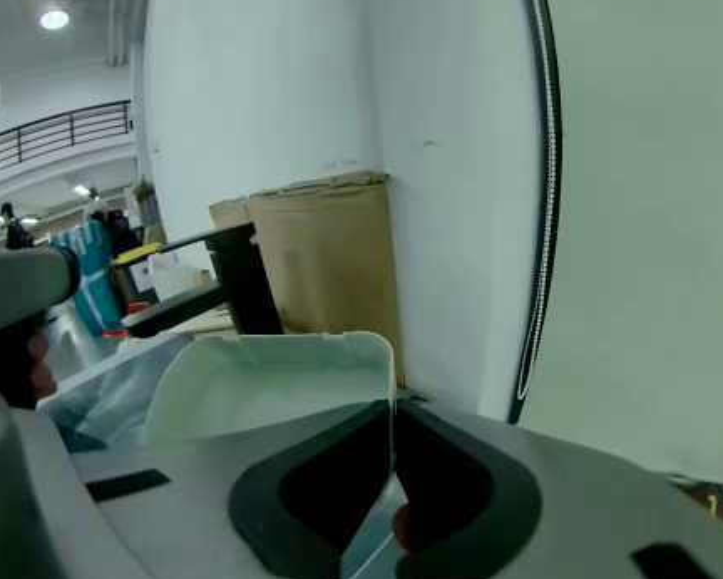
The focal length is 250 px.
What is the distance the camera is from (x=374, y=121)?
8.35 inches

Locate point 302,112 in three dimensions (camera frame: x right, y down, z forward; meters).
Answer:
(-0.082, -0.223, 0.279)

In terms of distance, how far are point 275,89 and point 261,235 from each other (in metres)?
0.224

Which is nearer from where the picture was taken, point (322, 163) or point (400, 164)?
point (400, 164)

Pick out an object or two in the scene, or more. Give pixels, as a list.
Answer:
- dish [271,384]

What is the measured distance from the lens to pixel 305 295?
356 millimetres

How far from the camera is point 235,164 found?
45.9 cm

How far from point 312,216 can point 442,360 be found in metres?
0.206

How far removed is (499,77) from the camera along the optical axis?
12.3cm

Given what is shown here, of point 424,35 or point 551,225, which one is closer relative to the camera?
point 424,35

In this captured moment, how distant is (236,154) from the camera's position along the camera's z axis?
442mm

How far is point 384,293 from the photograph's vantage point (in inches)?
9.57

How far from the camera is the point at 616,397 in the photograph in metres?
0.272

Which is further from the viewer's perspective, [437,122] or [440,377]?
[440,377]

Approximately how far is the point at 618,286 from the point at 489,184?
28.0 centimetres

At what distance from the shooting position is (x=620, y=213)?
0.207m

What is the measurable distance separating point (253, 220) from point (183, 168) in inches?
29.09

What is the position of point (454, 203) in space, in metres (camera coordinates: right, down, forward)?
(0.066, -0.062, 0.166)
